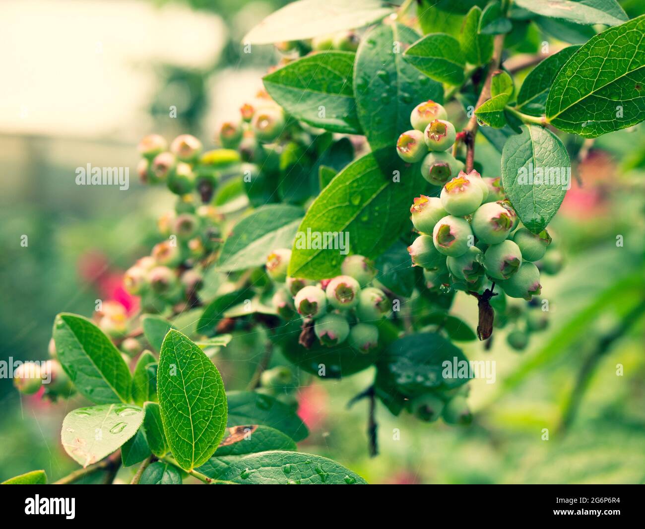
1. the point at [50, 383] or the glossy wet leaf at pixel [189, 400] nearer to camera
Of the point at [50, 383] and the glossy wet leaf at pixel [189, 400], the lower depth value goes to the glossy wet leaf at pixel [189, 400].
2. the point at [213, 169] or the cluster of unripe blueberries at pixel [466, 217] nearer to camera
Of the point at [213, 169] and the cluster of unripe blueberries at pixel [466, 217], the lower depth value goes to the cluster of unripe blueberries at pixel [466, 217].
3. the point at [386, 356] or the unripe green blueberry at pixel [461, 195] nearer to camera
Of the point at [386, 356] and the unripe green blueberry at pixel [461, 195], the lower depth value goes to the unripe green blueberry at pixel [461, 195].
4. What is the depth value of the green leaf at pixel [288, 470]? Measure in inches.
The range from the camera to the green leaf at pixel [288, 470] is 9.1 in.
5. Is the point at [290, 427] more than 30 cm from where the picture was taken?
No
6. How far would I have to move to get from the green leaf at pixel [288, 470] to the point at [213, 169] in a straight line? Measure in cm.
The green leaf at pixel [288, 470] and the point at [213, 169] sit about 13.5 cm from each other.
